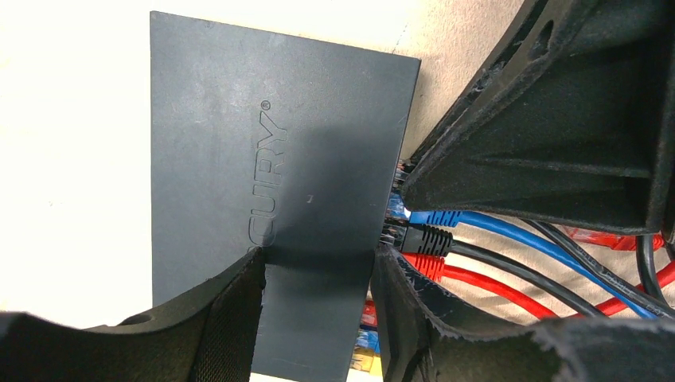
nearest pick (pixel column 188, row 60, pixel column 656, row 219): pixel column 656, row 219
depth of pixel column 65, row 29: 14.9 cm
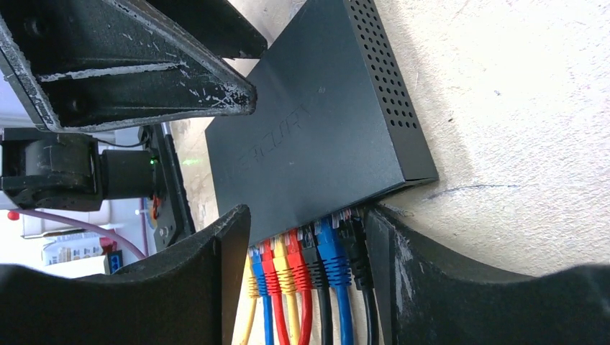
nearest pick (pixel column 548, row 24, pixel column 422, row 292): pixel column 422, row 292
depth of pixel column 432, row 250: 8.8 cm
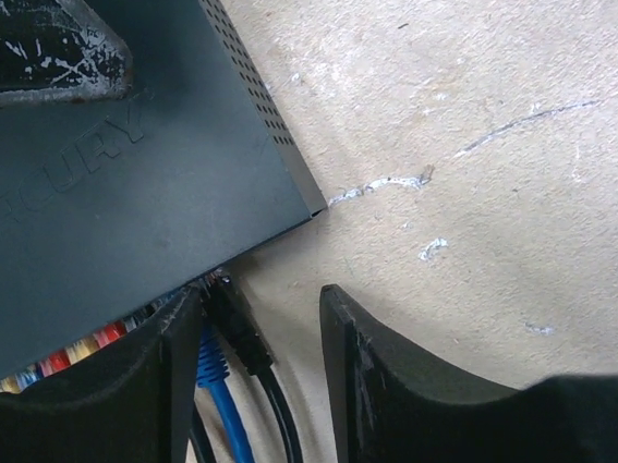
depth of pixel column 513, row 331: 14.3 cm
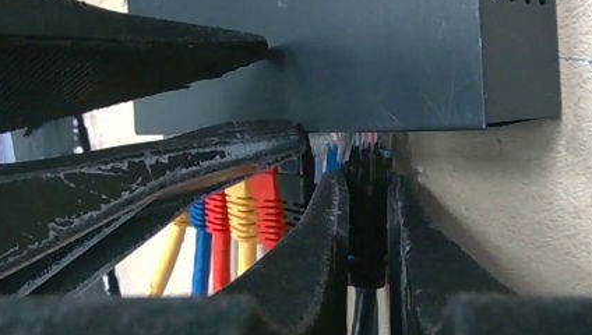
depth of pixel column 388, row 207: 12.1 cm
